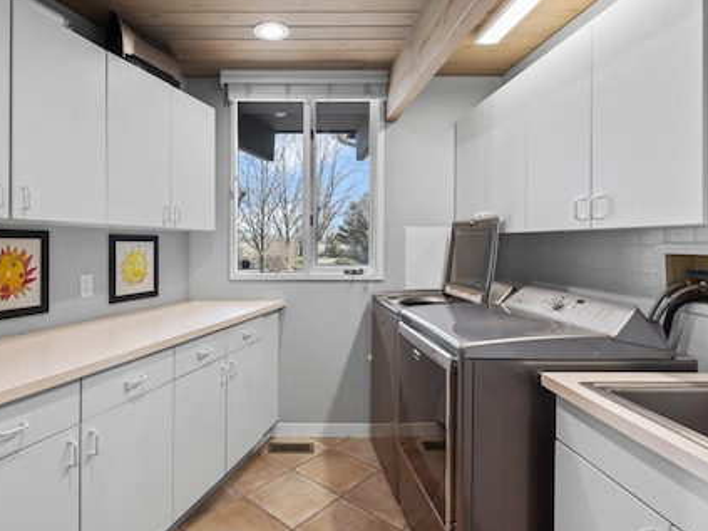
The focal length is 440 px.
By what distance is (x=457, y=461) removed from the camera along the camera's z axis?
1.45m

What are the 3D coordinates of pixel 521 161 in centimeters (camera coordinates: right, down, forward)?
(76, -49, 216)

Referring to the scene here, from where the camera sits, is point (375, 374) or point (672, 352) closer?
point (672, 352)

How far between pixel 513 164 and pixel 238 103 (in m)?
1.79

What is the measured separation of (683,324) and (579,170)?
0.63m

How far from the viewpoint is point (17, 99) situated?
132 cm

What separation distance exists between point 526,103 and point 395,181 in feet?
3.49

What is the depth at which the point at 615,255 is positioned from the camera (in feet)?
6.69

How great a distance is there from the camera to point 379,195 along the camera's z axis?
303cm

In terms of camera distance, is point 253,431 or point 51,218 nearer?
point 51,218

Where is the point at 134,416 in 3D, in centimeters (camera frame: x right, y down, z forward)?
(-81, 55, 153)

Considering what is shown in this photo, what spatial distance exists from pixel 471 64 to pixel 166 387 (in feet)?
8.42

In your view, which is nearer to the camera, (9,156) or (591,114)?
(9,156)

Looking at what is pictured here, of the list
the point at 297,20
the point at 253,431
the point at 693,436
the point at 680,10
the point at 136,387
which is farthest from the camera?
the point at 253,431

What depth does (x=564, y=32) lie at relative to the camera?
2372mm

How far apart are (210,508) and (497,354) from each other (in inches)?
63.3

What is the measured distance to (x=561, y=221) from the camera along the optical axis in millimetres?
1877

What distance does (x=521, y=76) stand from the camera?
217cm

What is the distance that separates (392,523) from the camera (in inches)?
84.3

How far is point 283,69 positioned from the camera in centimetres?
279

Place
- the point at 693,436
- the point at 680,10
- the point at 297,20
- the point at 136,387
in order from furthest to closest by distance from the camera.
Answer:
the point at 297,20, the point at 136,387, the point at 680,10, the point at 693,436

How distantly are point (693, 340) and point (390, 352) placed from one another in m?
1.22

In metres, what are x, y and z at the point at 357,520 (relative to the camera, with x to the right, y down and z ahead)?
(0.00, 1.20, 2.14)
